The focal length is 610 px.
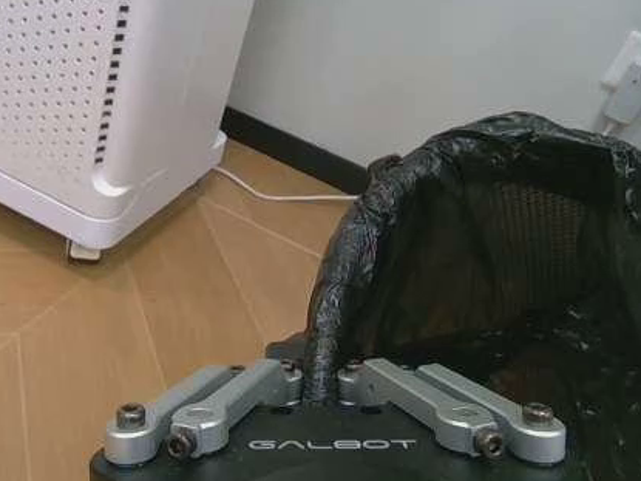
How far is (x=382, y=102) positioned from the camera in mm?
1059

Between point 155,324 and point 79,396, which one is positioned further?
point 155,324

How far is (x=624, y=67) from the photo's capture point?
0.912 m

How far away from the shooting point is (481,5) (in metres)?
0.942

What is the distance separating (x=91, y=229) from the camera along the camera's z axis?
68.8 cm

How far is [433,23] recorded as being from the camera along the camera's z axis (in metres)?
0.975

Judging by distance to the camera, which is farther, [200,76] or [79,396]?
[200,76]

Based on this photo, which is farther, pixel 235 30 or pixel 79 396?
pixel 235 30

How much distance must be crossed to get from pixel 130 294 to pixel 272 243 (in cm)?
25.9

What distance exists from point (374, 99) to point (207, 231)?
0.382 m

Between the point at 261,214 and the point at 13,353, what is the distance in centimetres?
47.1

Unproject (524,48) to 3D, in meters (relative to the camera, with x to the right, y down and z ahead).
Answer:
(0.315, -0.298, 0.951)

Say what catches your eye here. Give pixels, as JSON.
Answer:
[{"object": "black bag liner", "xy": [589, 299]}]

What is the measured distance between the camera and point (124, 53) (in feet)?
1.910

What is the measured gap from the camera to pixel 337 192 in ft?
3.746

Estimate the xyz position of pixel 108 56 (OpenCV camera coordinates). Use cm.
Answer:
(-20.9, -18.1, 58.0)

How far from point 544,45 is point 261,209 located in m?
0.511

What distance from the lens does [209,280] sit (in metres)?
0.823
